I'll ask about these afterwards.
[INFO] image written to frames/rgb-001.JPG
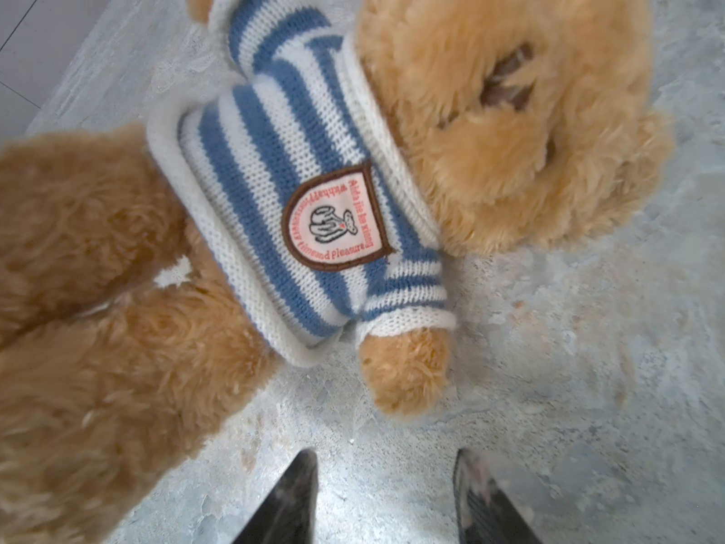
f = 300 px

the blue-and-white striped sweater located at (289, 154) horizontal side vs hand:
Left
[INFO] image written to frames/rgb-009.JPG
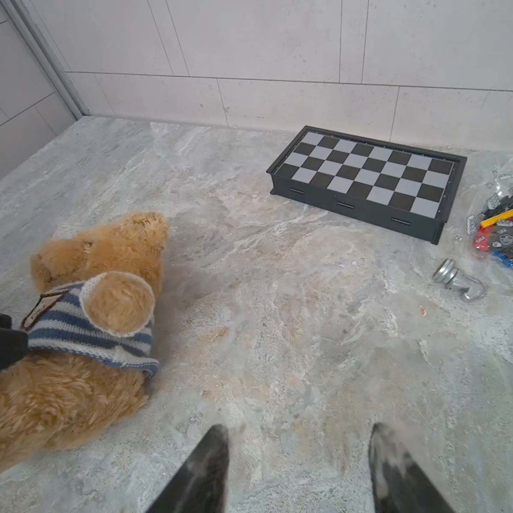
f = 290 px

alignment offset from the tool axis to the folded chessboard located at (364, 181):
4.0 in to the right / 0.8 in up
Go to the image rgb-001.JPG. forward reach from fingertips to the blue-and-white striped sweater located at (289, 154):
2.1 in
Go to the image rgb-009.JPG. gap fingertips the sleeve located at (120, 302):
7.6 in
